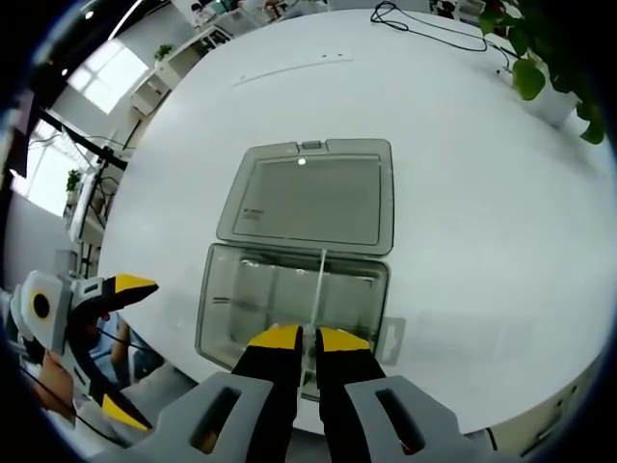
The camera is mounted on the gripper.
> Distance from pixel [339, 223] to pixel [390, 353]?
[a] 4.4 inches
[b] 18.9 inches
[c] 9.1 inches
[a] 4.4 inches
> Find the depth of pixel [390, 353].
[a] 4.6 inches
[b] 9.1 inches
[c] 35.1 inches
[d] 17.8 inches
[a] 4.6 inches
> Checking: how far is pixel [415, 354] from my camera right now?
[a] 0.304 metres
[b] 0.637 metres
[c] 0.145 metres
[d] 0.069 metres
[c] 0.145 metres
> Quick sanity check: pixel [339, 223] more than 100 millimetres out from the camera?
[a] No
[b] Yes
[b] Yes
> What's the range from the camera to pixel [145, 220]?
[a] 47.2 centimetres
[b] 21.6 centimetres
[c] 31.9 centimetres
[c] 31.9 centimetres
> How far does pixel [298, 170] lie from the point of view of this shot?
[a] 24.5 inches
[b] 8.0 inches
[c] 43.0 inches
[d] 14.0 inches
[b] 8.0 inches
